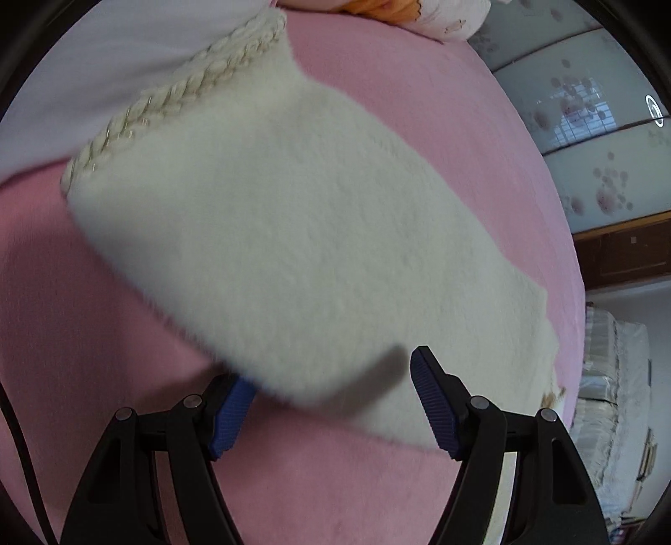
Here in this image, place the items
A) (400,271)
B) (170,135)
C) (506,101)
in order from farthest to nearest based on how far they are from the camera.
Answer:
1. (506,101)
2. (400,271)
3. (170,135)

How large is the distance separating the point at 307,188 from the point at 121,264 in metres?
0.090

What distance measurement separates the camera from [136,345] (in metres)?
0.073

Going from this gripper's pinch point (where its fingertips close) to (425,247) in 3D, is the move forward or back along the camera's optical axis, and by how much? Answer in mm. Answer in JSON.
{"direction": "forward", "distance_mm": 23}

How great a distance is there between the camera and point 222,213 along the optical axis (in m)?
0.097

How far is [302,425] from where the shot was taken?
98mm

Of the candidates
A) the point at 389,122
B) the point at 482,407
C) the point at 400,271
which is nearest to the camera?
the point at 482,407

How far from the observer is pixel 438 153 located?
18.9cm

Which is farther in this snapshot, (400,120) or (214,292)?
(400,120)

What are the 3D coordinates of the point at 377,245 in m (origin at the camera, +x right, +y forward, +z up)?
(0.023, 0.133, 0.021)

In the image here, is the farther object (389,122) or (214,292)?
(389,122)

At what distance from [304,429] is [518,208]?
0.402 meters

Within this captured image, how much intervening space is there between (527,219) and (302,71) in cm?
40.3

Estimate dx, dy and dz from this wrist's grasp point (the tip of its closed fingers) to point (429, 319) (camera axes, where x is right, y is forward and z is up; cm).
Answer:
(5.7, 1.4, 1.4)

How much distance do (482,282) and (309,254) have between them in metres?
0.151

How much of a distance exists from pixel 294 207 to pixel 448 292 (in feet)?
0.364

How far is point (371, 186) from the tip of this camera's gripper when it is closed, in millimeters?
93

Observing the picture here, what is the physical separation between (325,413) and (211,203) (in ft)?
0.336

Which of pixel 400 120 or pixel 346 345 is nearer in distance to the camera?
pixel 346 345

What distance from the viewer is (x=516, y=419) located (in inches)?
2.39

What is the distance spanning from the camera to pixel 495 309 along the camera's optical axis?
0.194 meters

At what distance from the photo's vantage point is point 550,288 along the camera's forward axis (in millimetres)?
377

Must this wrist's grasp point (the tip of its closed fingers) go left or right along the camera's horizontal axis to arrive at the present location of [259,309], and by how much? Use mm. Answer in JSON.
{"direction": "left", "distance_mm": 29}

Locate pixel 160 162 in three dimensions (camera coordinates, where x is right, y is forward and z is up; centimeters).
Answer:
(-7.5, 8.4, 5.3)

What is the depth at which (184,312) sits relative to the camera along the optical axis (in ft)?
0.281

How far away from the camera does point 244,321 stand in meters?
0.096

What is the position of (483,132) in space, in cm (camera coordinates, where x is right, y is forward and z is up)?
(22.9, 29.6, 23.4)
